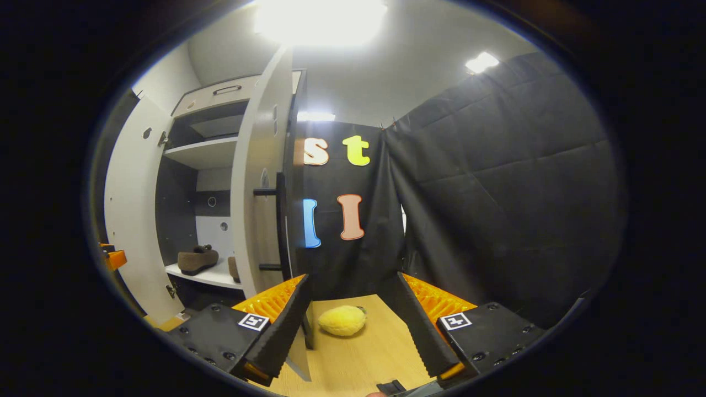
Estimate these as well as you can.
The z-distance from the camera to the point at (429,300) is 9.2 centimetres.
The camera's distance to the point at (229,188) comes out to 60.9 centimetres.
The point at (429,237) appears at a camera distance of 87.6 centimetres.
